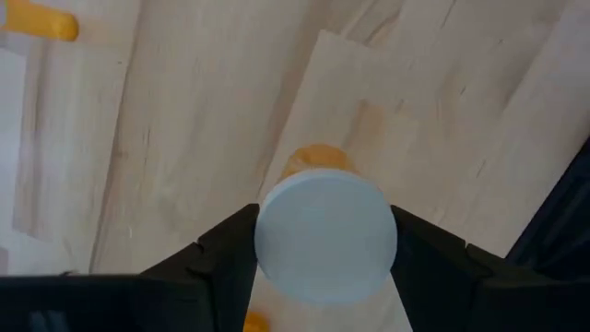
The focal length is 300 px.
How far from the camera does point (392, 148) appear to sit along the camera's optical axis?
230 millimetres

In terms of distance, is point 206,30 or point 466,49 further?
point 206,30

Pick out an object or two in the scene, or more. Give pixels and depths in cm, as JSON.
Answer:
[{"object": "white cap", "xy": [322, 234], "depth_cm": 9.4}]

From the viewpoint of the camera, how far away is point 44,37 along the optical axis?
0.249 m

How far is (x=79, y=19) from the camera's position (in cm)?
24.0

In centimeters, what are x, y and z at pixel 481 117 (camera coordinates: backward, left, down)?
(-21.5, -13.4, -3.7)

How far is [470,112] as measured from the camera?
215 mm

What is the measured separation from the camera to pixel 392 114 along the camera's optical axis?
0.734ft

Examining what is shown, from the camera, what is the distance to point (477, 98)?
212 millimetres

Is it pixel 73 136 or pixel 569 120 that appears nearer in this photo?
pixel 569 120

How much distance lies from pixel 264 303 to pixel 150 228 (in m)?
0.129

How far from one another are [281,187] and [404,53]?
168 millimetres

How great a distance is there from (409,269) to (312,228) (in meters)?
0.030

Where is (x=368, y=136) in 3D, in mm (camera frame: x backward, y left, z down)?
(-230, -55, -25)

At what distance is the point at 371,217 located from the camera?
0.091 metres

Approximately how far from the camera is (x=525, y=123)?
21.1cm

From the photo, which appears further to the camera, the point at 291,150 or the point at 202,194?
the point at 202,194

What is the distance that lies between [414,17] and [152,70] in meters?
0.204
